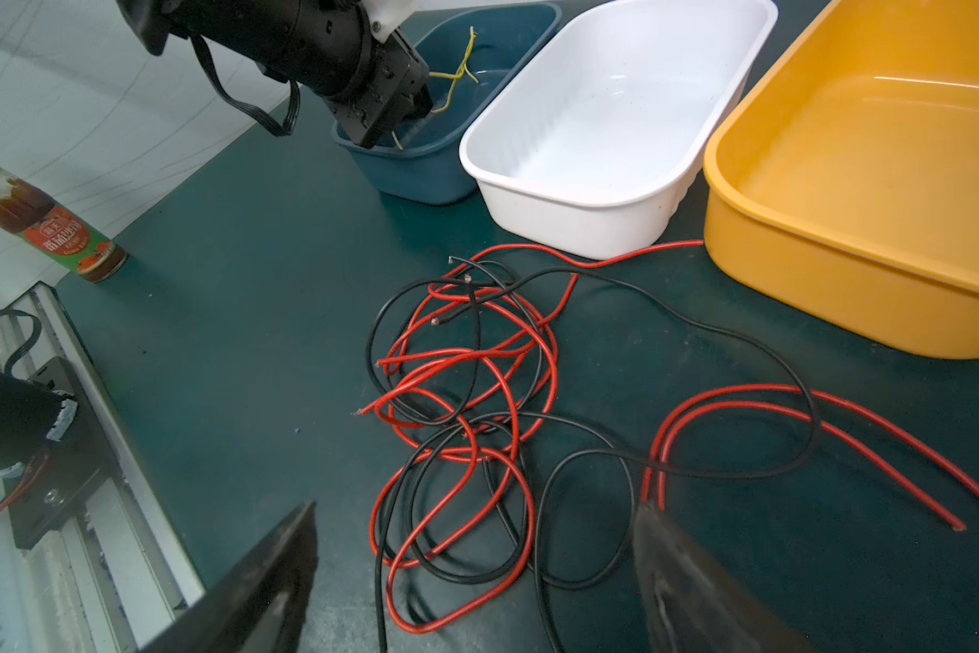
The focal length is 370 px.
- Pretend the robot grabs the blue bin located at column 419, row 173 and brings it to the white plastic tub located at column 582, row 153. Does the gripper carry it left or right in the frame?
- right
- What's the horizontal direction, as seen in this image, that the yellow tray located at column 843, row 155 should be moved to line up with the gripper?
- left
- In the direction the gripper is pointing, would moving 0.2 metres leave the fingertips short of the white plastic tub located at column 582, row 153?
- yes
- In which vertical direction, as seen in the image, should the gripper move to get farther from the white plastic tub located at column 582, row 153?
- down
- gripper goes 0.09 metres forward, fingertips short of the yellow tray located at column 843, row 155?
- yes
